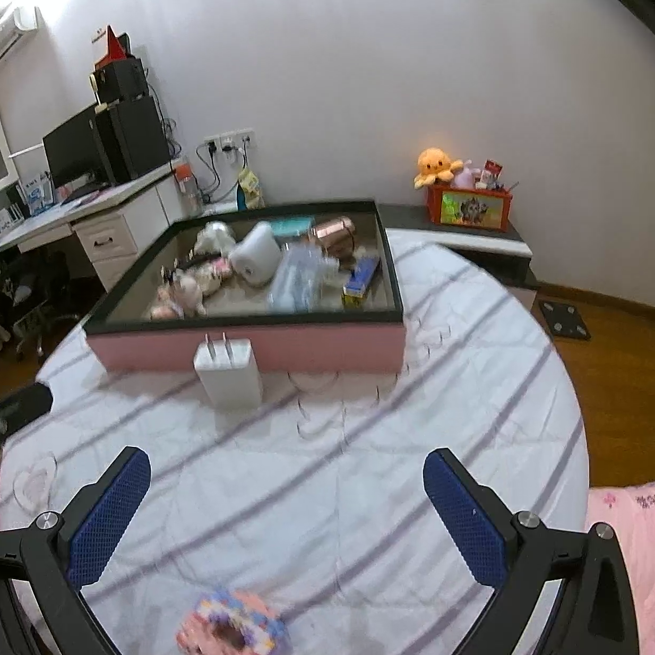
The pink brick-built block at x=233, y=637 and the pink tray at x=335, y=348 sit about 20 cm from each other.
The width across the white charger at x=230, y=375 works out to 4 cm.
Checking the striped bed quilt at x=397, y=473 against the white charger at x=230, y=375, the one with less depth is the striped bed quilt.
